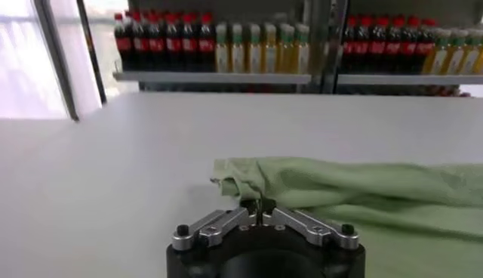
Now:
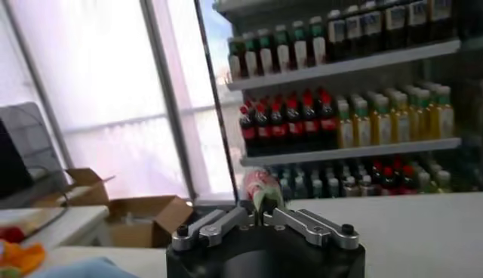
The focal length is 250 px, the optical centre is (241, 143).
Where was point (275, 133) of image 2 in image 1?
[152, 47]
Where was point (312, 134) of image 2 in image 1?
[189, 54]
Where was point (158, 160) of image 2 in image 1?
[28, 76]
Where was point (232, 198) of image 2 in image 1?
[122, 127]
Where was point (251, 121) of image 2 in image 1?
[127, 31]
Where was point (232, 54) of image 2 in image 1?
out of view
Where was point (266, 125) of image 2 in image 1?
[143, 38]
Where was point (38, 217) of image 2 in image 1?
out of view
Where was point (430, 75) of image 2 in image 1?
[306, 20]
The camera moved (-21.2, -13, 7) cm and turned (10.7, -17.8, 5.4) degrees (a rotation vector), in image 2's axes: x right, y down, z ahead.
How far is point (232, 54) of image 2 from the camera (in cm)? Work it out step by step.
Same point in image 1: out of view, so can't triangulate
Depth by eye ≈ 111.3 cm
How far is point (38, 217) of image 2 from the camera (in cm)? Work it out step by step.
Same point in image 1: out of view, so can't triangulate
Depth by eye ≈ 82.2 cm
